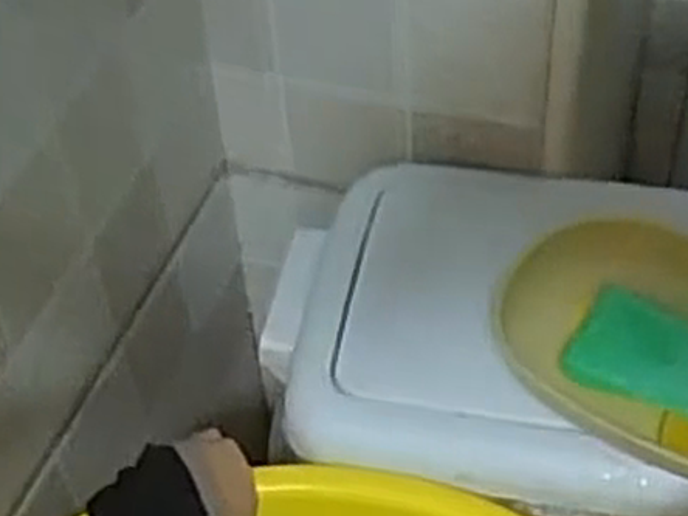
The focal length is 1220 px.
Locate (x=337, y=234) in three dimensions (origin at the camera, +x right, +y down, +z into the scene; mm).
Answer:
(-4, -12, 649)

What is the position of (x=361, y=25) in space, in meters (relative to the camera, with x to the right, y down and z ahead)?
(0.009, -0.119, 0.641)

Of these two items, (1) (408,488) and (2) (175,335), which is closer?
(1) (408,488)

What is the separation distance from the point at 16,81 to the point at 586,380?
27.5 cm

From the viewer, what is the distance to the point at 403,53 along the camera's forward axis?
2.111 feet

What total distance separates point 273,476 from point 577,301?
0.526 feet

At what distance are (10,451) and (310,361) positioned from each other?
146 mm

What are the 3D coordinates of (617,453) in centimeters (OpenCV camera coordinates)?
(11.9, 8.5, 52.8)

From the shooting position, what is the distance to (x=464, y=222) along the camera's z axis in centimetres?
64.8

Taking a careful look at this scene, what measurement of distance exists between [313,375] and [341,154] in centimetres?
18.6

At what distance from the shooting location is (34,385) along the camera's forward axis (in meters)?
0.57

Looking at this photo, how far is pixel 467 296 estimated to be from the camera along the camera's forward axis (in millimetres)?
614

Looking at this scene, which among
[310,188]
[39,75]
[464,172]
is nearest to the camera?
[39,75]

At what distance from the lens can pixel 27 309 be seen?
55.6cm

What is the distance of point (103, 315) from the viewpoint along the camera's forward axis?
2.007 feet

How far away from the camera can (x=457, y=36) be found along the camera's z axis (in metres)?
0.62

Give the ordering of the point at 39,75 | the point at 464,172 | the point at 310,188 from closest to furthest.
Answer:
1. the point at 39,75
2. the point at 464,172
3. the point at 310,188

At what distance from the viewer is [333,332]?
0.58m

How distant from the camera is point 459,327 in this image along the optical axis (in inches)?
23.39

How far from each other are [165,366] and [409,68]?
21.7cm

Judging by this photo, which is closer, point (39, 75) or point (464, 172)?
point (39, 75)

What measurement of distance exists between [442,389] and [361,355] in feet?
0.14
